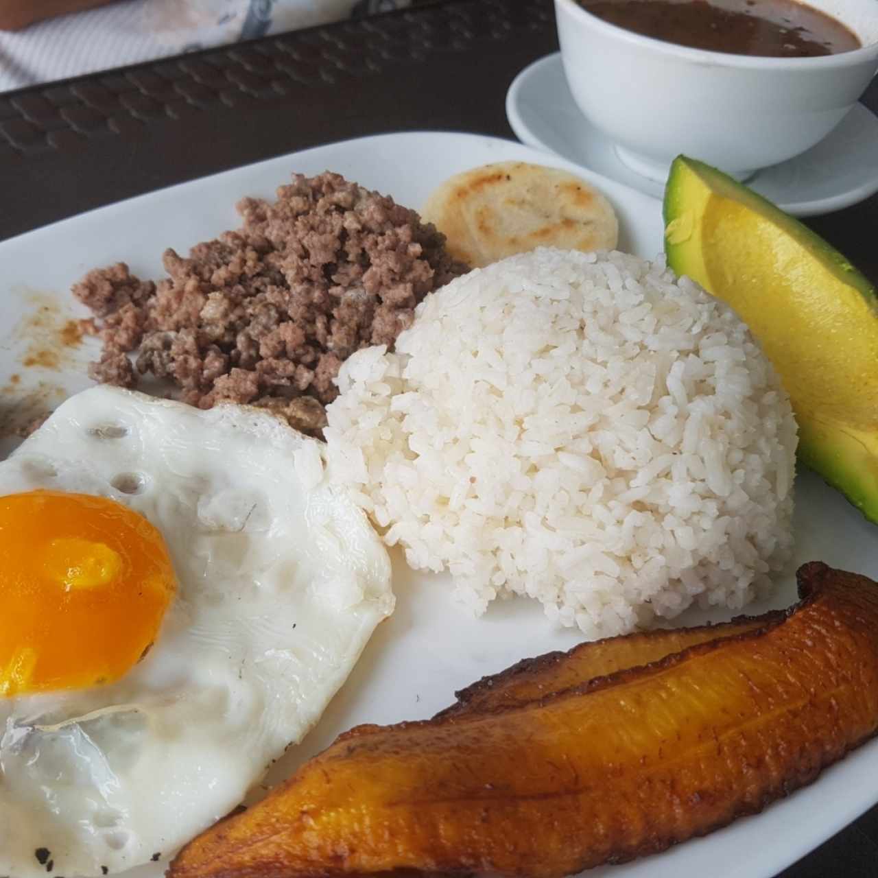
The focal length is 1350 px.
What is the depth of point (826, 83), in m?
0.380
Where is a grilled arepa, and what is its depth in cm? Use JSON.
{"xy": [519, 212], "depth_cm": 39.5}
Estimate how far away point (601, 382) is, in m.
0.317
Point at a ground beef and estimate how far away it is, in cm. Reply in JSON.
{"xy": [273, 300], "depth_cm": 35.8}
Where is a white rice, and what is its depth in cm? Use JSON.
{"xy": [574, 442], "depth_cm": 31.4}
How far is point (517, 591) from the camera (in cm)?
32.0
